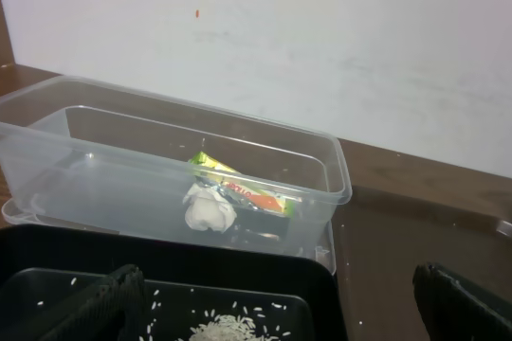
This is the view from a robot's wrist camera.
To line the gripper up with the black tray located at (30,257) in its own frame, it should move 197 millimetres to the left and 96 millimetres down.
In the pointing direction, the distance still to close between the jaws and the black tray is 116 millimetres.
